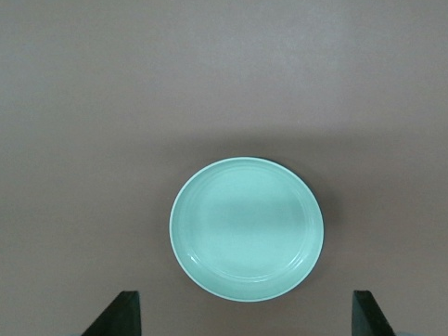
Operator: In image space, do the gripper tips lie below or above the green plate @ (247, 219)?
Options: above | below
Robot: below
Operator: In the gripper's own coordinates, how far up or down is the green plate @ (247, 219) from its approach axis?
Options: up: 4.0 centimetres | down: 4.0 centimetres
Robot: down: 4.0 centimetres
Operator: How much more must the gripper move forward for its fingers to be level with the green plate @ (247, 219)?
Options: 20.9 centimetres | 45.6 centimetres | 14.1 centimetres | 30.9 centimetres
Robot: 30.9 centimetres
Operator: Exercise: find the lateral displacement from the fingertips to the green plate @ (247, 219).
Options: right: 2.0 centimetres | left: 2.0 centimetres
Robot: left: 2.0 centimetres
